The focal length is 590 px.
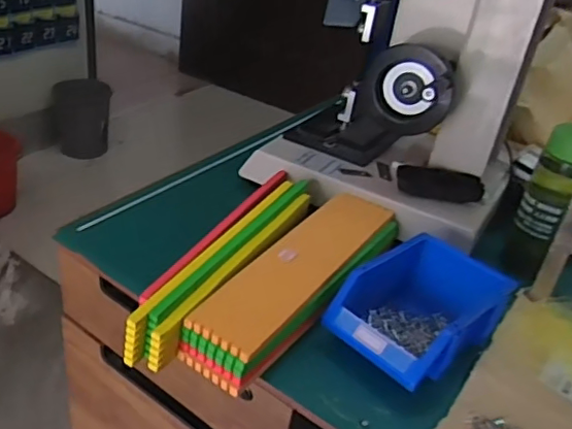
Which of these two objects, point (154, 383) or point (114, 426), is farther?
point (114, 426)

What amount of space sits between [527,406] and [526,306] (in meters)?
0.16

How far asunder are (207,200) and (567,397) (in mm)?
526

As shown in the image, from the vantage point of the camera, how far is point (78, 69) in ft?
8.22

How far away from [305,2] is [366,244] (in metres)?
2.08

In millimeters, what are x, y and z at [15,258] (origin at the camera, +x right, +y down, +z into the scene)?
(-931, 151, 1909)

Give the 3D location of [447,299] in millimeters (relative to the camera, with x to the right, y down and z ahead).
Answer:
(185, 101, 736)

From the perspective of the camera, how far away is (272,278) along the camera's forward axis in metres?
0.68

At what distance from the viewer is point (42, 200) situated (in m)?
2.26

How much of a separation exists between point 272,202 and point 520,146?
17.02 inches

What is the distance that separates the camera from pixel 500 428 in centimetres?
61.6

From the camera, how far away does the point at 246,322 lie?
608mm

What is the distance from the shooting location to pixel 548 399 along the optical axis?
66.0 cm

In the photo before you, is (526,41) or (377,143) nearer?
(526,41)

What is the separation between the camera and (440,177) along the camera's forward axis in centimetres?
85.2

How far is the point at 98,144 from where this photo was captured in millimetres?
2561

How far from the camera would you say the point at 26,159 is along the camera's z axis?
247.4 cm

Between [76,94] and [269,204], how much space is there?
6.386 ft

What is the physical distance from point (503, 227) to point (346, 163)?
0.25 m

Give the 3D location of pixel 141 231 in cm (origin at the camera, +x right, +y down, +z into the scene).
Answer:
(-21.6, 2.5, 84.7)
